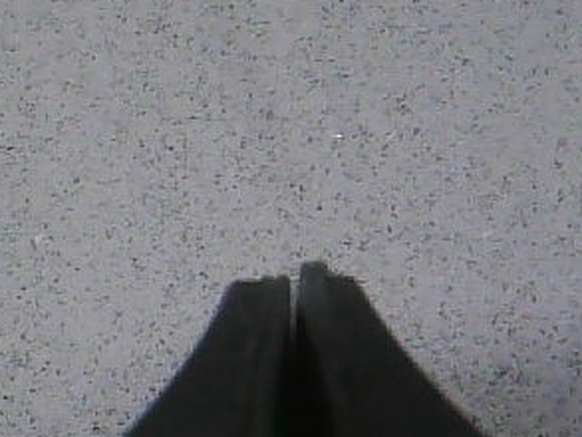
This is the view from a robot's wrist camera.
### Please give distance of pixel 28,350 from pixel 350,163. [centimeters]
16.1 cm

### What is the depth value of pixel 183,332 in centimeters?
41.6 cm

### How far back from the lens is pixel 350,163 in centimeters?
42.8 cm

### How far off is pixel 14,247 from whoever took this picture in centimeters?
45.5 cm

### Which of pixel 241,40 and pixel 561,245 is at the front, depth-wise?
pixel 561,245

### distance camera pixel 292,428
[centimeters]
11.1 cm

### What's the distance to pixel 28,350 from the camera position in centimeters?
43.2 cm

